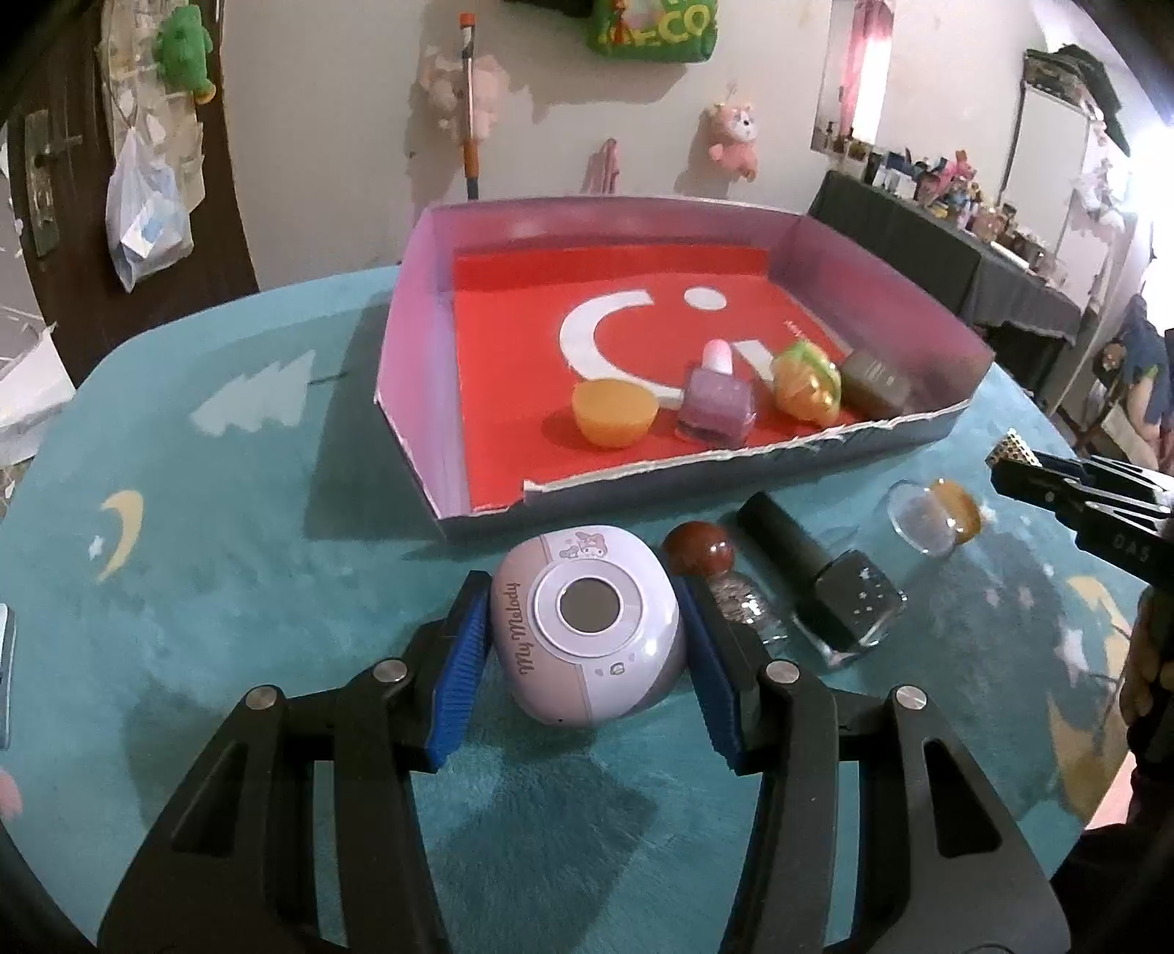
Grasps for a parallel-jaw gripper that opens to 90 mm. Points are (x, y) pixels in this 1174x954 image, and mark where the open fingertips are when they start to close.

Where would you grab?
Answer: [[850, 502], [936, 597]]

